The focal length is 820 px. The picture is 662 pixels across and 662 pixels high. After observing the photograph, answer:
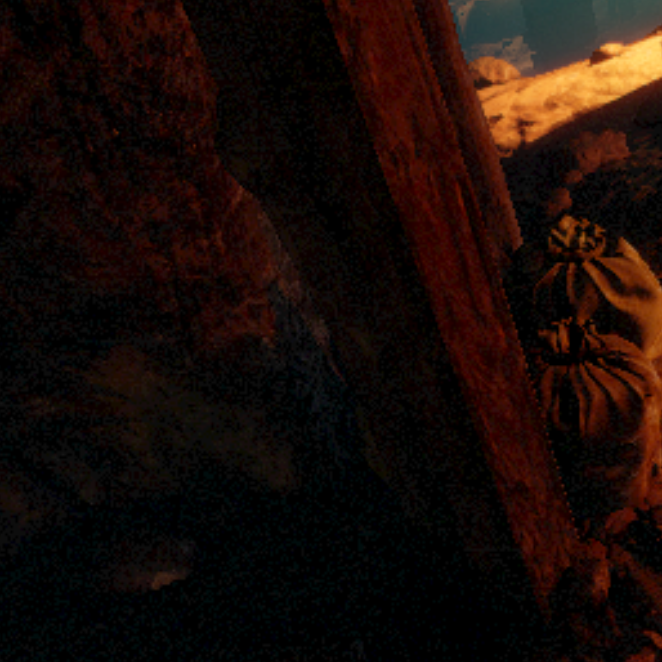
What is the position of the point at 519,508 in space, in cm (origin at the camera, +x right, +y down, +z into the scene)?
(48, 45, 202)

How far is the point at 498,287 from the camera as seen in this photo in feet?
5.90

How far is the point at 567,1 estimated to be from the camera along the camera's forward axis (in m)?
15.9

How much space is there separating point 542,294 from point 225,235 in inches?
43.3

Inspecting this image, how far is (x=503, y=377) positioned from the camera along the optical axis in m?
1.88

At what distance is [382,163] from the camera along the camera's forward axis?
156 centimetres

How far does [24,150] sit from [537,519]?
1.73m

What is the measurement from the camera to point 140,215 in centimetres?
261

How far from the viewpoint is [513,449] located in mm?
1965

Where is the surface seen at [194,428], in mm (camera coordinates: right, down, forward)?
(-527, 396, 3220)

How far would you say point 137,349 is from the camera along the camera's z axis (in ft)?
9.58

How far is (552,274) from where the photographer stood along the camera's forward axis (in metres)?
2.58

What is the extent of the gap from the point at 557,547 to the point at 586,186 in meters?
2.51

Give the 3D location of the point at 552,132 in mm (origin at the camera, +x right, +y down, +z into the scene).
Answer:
(1415, -1229, 5316)

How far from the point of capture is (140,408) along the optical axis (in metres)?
3.20
